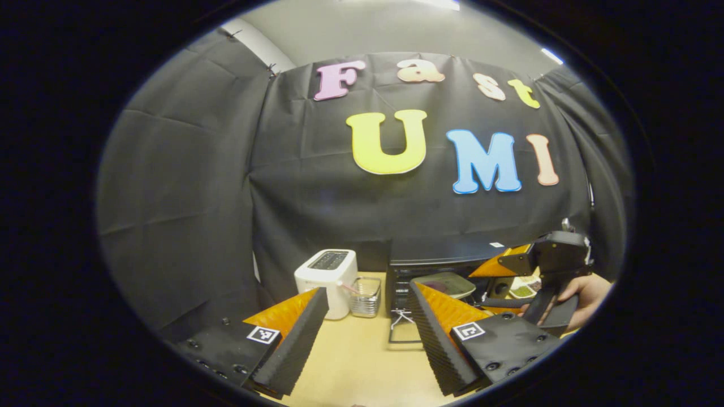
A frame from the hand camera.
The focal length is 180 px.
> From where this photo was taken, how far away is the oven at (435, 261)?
I'd say 380 millimetres.
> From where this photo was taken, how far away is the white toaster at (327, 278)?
I'd say 405 millimetres.
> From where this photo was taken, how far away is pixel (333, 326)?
I'd say 395 millimetres.
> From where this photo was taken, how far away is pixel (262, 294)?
I'd say 726 millimetres.
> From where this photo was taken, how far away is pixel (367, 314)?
I'd say 432 millimetres.
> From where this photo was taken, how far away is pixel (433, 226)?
I'd say 700 millimetres.
